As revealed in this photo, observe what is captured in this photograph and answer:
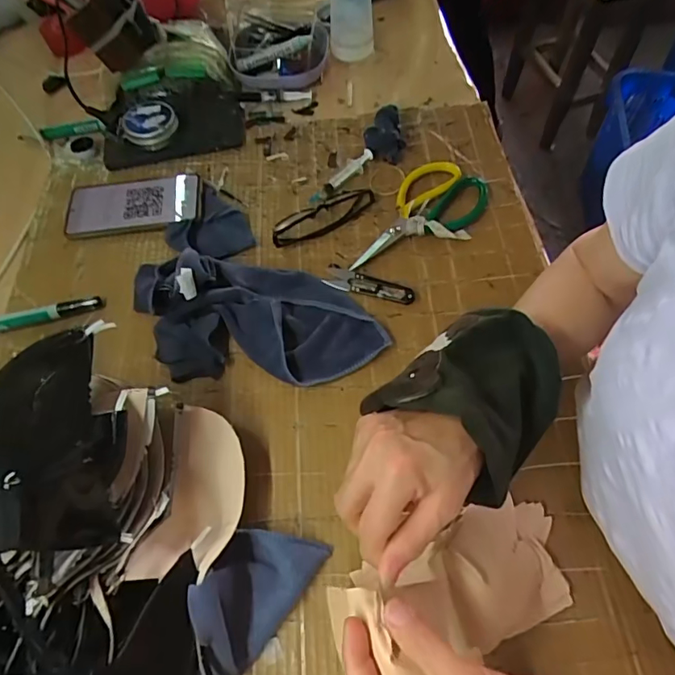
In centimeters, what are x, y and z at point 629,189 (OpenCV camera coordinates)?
(19.1, -9.7, 32.0)

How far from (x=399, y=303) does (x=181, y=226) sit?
270 mm

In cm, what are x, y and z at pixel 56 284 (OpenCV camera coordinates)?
(-32.2, -6.1, 56.0)

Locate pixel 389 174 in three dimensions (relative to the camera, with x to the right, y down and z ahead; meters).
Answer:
(0.065, -0.205, 0.615)

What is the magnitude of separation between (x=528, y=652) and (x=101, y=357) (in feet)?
1.554

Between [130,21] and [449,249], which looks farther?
[130,21]

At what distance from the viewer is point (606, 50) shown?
1481 millimetres

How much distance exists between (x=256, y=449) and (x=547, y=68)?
2130 mm

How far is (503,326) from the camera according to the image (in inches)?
14.21

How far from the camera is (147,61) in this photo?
0.653m

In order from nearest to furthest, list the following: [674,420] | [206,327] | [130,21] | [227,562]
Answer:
[674,420]
[227,562]
[206,327]
[130,21]

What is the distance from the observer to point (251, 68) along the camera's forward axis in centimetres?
68.9

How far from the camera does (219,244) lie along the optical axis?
571 mm

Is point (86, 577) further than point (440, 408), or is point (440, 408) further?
point (86, 577)

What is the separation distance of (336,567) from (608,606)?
217 millimetres

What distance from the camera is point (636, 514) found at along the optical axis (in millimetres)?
298

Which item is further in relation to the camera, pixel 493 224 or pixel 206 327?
pixel 493 224

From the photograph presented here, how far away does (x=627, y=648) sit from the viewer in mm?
375

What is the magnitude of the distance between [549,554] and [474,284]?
0.901ft

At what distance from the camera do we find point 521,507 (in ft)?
1.376

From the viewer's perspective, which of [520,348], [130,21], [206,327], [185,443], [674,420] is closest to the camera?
[674,420]

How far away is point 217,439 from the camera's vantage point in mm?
438

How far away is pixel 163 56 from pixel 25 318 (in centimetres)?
37.7
